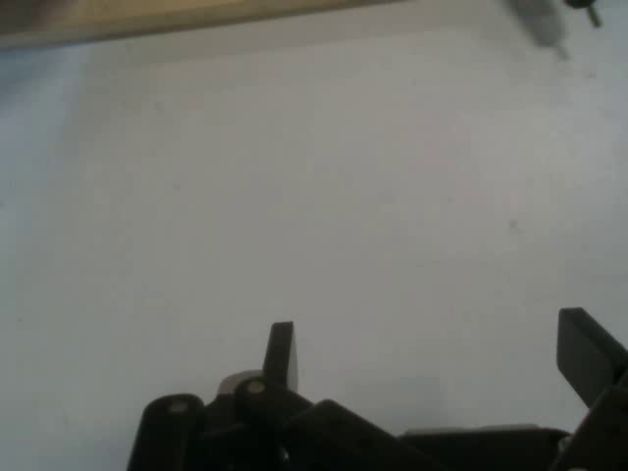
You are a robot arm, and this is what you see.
<question>How far back from the lens is point (536, 56) (centimetres)?</question>
<answer>32.2</answer>
<question>please estimate depth for point (318, 19)
In centimetres, please.</question>
<answer>33.7</answer>
<question>In this picture, how far from the camera is point (26, 298) (centimetres)?</question>
<answer>34.6</answer>
<question>Using depth, how far is point (125, 88) from point (26, 298) (centimetres)?</question>
<answer>13.4</answer>
